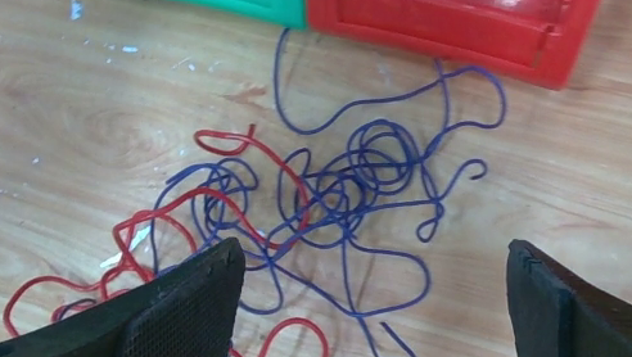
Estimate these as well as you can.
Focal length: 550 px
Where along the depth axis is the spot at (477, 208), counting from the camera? Around 25.6 cm.
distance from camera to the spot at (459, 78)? Around 26.6 cm.
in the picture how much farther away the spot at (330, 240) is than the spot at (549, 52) Around 5.7 cm.
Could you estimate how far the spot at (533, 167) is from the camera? Around 25.1 cm.
